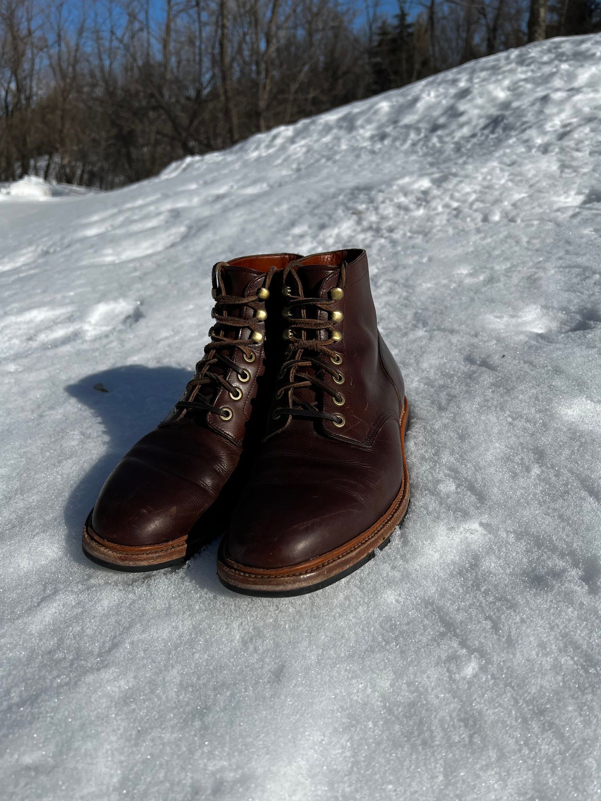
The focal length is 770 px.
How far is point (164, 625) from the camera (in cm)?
62.9
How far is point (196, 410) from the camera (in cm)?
76.8
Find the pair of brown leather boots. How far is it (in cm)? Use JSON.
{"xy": [270, 437], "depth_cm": 72.3}
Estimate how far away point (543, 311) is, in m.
1.043
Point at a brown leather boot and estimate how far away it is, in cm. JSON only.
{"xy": [323, 442], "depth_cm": 70.6}
